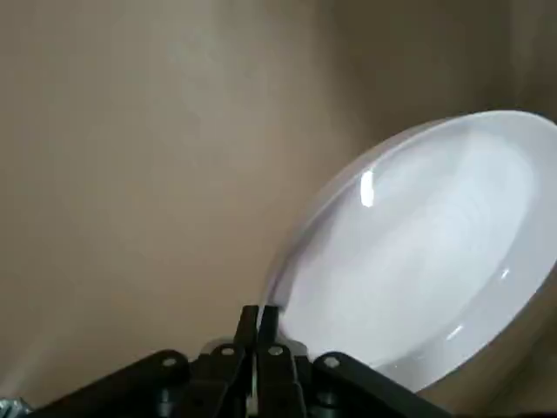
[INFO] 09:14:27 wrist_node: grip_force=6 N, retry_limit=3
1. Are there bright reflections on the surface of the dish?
Yes, there are.
2. What's the z-distance of the pale plate seen at [417, 252] from the camera?
Roughly 19.8 cm.
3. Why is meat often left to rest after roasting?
Resting lets the juices settle back through the meat so that fewer run out when it is carved.
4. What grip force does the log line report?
6 N
5. Is the surface at [261, 192] located more distant from the camera compared to the surface at [171, 27]?
Yes.
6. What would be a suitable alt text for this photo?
A black robot gripper holds a shiny white dish by its rim against a plain tan background.
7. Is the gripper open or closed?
The gripper is closed, with its fingers pinched together at the edge of the dish.
